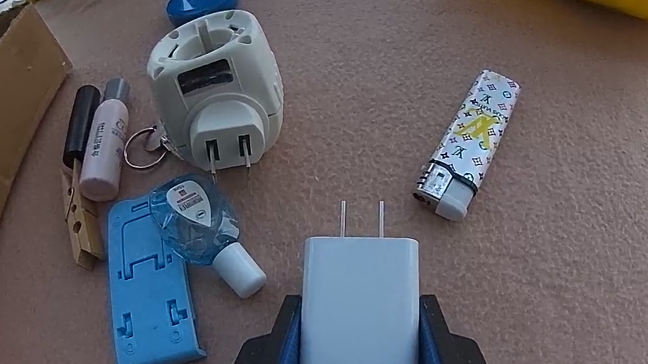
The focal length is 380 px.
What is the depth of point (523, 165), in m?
0.160
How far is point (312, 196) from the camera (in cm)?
15.4
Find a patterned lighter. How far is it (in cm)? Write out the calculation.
Pixel: (469, 143)
Edge pixels: (445, 132), (493, 157)
Size in pixels = √((493 − 445)² + (157 − 132)²) = 54 px
Actual size ≈ 2.3 cm
Distance = focal length × actual size / size in pixels = 380 × 2.3 / 54 = 16.2 cm
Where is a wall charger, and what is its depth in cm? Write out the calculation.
Pixel: (359, 314)
Edge pixels: (301, 297), (419, 298)
Size in pixels = √((419 − 301)² + (298 − 297)²) = 118 px
Actual size ≈ 3.4 cm
Distance = focal length × actual size / size in pixels = 380 × 3.4 / 118 = 10.9 cm
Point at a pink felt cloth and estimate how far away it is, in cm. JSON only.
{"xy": [605, 273], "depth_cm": 13.6}
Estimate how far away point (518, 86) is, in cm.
17.0
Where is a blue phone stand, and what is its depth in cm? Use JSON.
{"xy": [148, 292], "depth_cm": 13.0}
